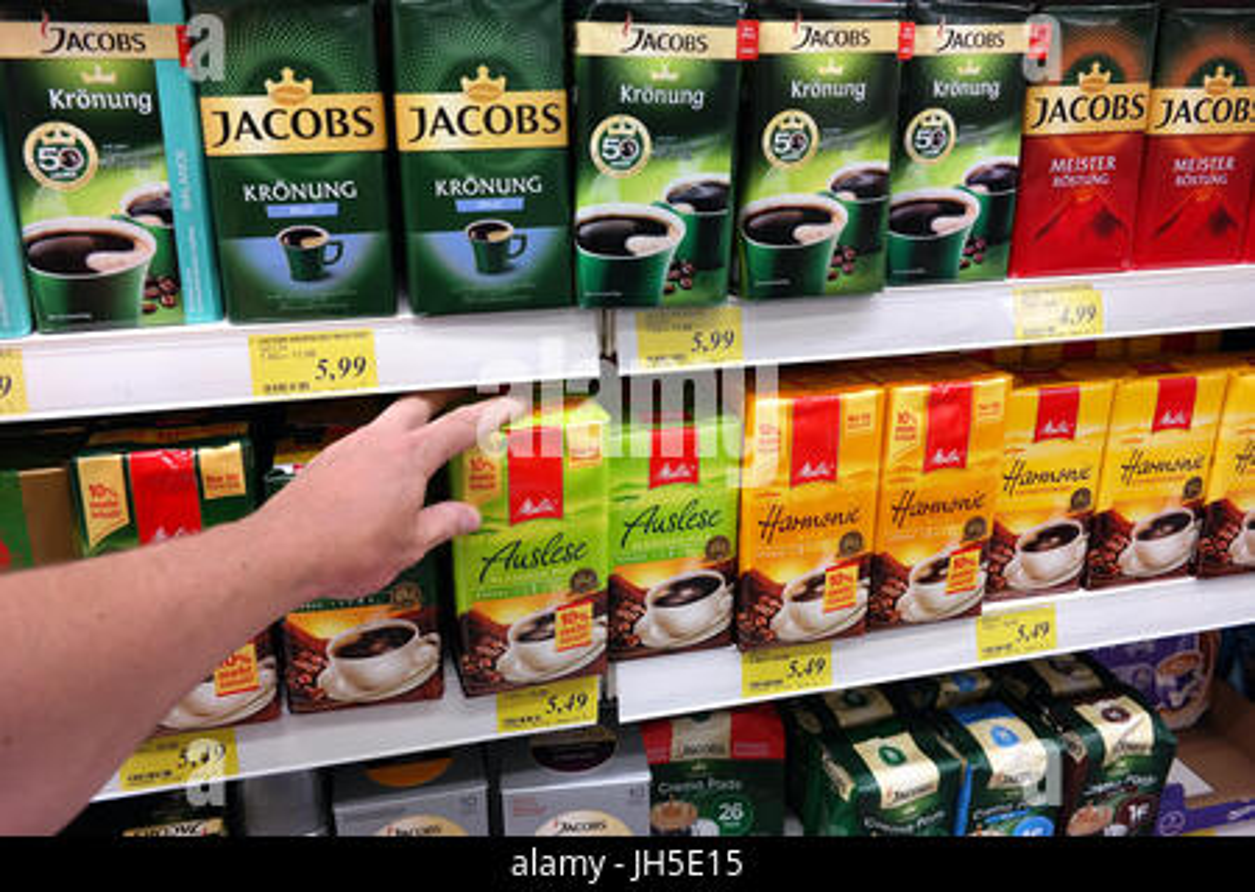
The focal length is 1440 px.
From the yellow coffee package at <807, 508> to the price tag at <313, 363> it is 305 mm.
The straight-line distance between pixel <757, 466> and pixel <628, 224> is 167 mm.
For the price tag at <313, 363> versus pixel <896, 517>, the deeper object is pixel <896, 517>.
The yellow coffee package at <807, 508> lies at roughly 868 mm from the camera.
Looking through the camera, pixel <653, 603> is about 873 mm away.
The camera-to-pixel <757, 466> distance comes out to 851 mm.
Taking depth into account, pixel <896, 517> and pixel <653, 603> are 160 mm apart.
